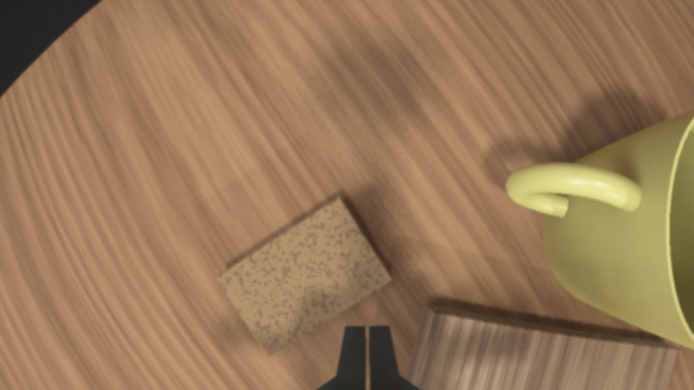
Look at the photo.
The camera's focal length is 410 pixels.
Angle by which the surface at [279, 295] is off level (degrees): 0
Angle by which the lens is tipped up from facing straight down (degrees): 5
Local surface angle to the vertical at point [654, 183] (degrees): 1
